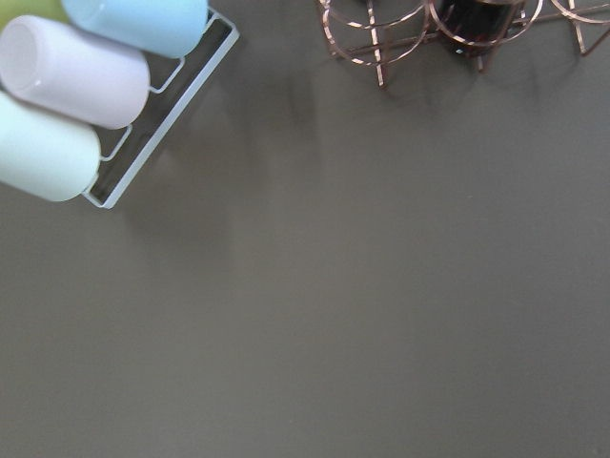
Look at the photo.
the spot at (56, 192) depth: 0.354 m
viewer distance to the spot at (138, 198): 0.451 m
farther from lens, the spot at (83, 238) or the spot at (457, 363): the spot at (83, 238)
the spot at (209, 92) z distance from camera: 0.447 m
the spot at (594, 435) range from camera: 0.369 m
the spot at (436, 187) distance to camera: 0.404 m
the spot at (83, 238) → the spot at (457, 363) length: 0.385 m
